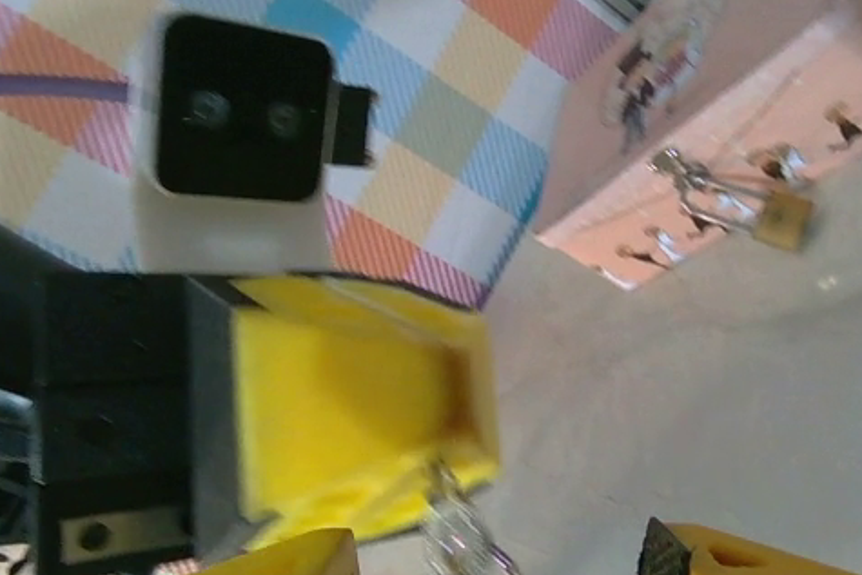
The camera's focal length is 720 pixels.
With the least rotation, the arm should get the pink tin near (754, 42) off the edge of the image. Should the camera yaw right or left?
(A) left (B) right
(A)
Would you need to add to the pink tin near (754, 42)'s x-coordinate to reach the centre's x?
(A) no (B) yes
(A)
